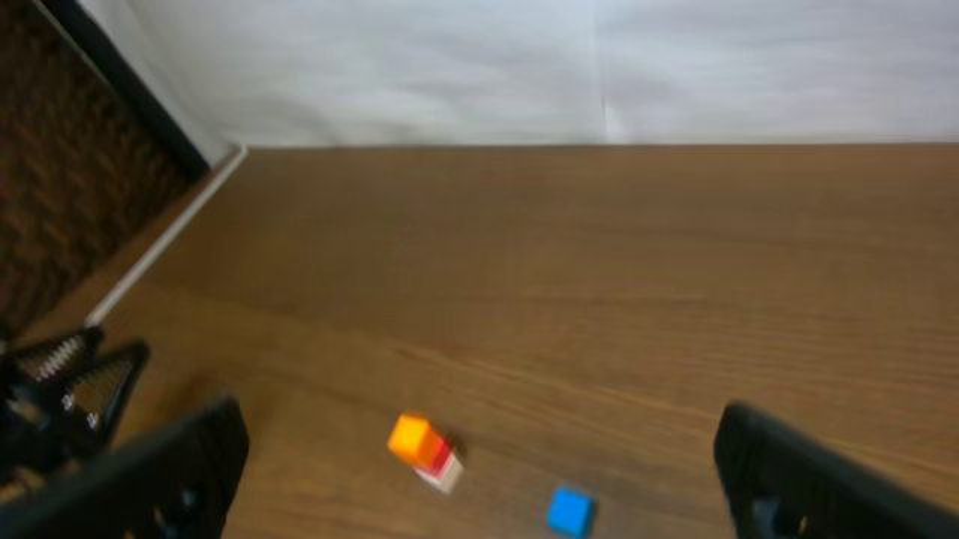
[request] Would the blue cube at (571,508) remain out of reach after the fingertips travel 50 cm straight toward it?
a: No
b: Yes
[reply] a
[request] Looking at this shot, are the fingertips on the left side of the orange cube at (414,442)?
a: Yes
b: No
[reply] b
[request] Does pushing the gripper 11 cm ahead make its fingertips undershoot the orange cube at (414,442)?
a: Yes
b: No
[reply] a
